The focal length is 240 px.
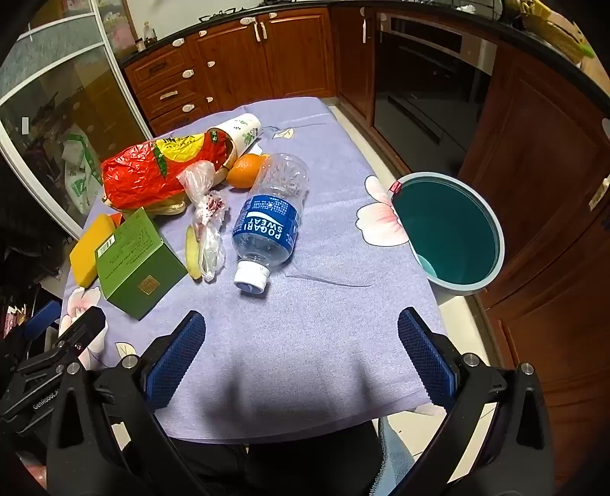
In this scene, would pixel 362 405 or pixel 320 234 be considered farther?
pixel 320 234

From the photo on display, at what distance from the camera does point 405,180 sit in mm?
376

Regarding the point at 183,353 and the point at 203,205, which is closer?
the point at 183,353

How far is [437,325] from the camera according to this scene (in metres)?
0.197

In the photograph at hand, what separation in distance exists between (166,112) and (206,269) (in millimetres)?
1431

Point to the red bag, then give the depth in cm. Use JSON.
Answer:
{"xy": [153, 173], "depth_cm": 25.1}

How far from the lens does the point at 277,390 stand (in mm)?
186

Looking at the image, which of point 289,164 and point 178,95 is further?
point 178,95

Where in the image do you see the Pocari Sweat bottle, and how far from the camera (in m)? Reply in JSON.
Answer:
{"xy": [270, 217], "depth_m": 0.219}

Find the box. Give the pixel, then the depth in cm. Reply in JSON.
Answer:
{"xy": [136, 264], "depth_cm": 20.6}

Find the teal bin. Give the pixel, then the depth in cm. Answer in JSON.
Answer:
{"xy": [453, 233], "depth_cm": 43.6}

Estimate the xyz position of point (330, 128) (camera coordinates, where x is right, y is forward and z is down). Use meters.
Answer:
(0.053, 0.395, -0.221)

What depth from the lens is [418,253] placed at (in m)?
0.549

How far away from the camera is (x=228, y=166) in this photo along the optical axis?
1.014 ft

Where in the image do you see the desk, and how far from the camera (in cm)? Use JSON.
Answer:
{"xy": [325, 343], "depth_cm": 20.7}

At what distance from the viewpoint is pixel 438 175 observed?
37.6cm

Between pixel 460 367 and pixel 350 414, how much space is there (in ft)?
0.494

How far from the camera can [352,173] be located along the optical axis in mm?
320

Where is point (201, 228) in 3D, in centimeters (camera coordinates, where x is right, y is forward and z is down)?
(-12.0, 26.2, -2.2)

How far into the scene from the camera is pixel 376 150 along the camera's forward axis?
3.629 ft

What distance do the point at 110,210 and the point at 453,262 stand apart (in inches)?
29.71

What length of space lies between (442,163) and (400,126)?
27.9 cm
